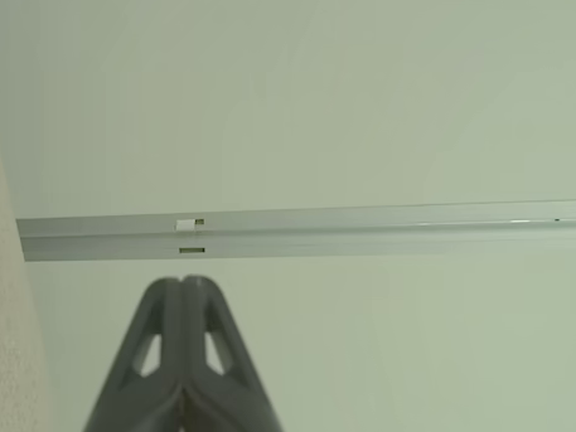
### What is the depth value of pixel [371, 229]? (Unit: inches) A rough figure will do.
33

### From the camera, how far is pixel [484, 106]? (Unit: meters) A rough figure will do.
0.78

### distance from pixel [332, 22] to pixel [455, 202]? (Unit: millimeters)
290

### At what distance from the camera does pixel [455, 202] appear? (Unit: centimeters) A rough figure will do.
84

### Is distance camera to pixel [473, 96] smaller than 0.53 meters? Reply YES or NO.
NO

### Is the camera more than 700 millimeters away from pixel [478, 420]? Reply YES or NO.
YES

